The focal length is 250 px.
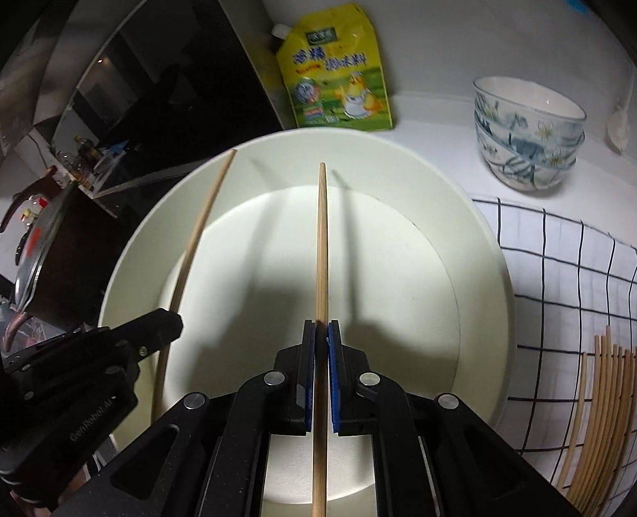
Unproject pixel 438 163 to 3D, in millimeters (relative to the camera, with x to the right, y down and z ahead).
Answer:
(132, -107, 242)

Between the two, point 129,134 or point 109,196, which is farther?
point 109,196

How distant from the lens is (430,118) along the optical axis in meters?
0.273

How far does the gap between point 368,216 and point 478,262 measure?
101 mm

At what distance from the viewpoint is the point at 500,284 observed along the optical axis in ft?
0.305

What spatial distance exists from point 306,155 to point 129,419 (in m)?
0.263

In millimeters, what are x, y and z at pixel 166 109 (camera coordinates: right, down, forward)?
(-227, -228, 279)

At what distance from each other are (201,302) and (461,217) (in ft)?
0.682

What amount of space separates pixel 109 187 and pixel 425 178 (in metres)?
0.871

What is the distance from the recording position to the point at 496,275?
0.096 m

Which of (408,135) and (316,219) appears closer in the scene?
(316,219)

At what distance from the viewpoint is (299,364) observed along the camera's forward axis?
8.2 centimetres

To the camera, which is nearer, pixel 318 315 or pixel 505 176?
pixel 318 315

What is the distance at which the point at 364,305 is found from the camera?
0.537 feet

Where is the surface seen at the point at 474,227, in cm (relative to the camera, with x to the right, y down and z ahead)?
(8.0, -1.7, 11.2)

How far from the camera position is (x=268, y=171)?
0.222 meters

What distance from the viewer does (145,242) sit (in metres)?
0.201

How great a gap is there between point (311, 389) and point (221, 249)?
18.3 centimetres

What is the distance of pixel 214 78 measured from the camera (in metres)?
0.228

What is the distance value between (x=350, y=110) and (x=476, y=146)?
0.161 meters

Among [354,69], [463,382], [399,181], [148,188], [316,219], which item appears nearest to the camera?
[463,382]

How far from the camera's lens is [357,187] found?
0.206m

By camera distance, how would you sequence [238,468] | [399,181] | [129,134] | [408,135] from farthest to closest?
[129,134] > [408,135] > [399,181] > [238,468]
